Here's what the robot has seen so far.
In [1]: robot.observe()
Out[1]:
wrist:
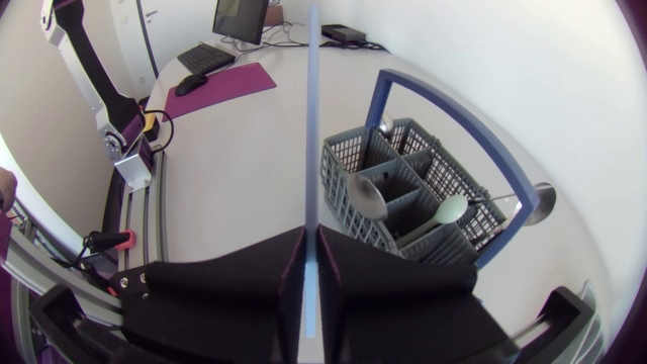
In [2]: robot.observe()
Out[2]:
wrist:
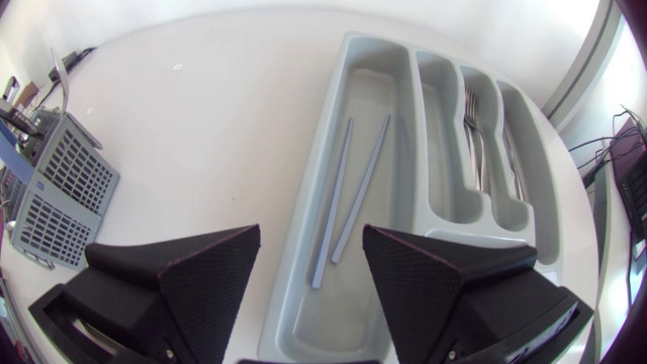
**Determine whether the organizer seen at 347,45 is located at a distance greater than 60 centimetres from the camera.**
no

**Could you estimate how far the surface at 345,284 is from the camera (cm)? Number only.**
16

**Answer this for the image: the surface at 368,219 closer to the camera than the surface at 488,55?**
yes

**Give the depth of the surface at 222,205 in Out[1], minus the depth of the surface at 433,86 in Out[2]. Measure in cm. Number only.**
8

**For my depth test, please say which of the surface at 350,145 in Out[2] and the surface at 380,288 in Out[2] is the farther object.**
surface at 350,145 in Out[2]

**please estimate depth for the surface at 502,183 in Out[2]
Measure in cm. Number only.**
19

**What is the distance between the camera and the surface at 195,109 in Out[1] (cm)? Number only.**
56

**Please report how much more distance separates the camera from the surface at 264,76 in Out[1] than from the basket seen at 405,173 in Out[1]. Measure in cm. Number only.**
43

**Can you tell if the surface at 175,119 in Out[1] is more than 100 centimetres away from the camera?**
no

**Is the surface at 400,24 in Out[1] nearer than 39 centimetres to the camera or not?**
no

